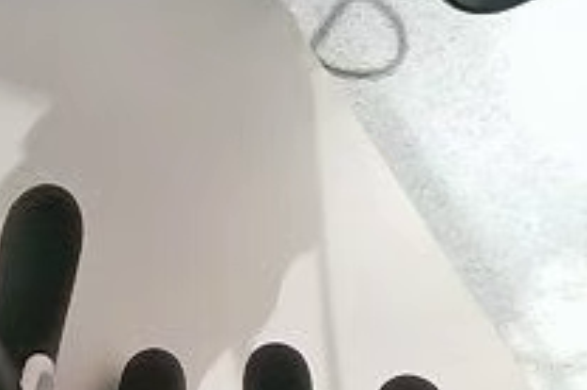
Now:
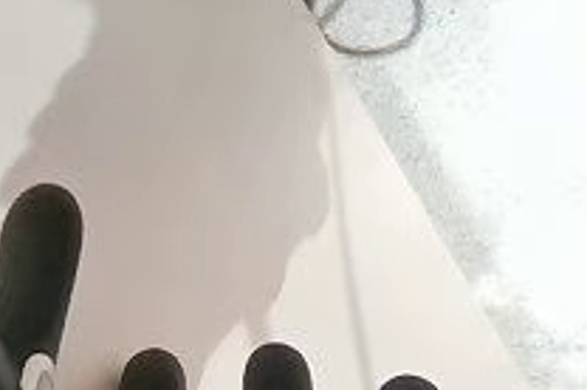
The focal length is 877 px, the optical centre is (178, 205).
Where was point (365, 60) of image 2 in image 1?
[361, 83]
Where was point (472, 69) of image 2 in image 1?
[475, 95]
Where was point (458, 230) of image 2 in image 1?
[469, 256]
